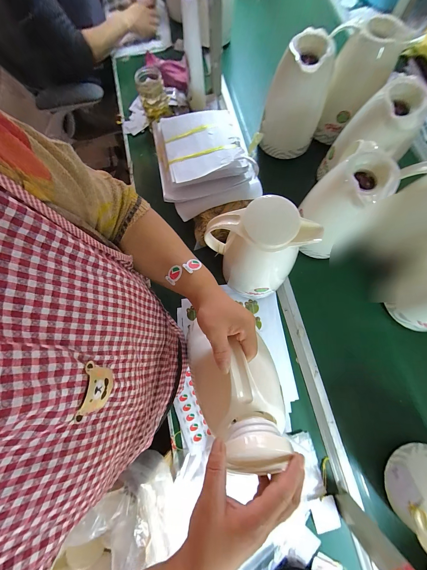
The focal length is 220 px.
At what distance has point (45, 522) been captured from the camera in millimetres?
169

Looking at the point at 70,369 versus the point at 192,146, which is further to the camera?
the point at 192,146

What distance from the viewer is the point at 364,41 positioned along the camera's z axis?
1.625ft

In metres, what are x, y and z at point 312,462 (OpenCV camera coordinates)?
(0.214, 0.384, 0.474)

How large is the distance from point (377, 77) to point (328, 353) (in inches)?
28.88

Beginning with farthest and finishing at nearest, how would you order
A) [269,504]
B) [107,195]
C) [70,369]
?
1. [107,195]
2. [269,504]
3. [70,369]

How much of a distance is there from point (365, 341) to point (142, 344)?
57.4 centimetres

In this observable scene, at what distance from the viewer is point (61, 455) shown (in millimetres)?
176

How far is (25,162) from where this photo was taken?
189 mm

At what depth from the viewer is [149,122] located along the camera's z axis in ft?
2.271

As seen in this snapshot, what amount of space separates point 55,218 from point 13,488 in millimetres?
202

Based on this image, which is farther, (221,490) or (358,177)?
(358,177)

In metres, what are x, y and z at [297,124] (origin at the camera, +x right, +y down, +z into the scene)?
(0.237, -0.454, 0.622)

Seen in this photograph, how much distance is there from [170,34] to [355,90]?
0.727 meters

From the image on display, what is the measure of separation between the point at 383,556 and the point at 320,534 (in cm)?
11.8

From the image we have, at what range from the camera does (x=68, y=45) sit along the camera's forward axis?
2.428 ft

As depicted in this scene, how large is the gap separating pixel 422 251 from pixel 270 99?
0.529 metres

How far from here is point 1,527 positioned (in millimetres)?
144

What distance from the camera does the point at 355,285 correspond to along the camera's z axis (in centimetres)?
57.3

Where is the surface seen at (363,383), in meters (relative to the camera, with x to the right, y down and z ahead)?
(0.387, 0.254, 0.566)

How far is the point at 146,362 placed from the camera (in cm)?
29.1

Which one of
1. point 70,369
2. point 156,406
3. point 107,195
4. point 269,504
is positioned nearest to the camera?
point 70,369

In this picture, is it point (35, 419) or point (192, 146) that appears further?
point (192, 146)
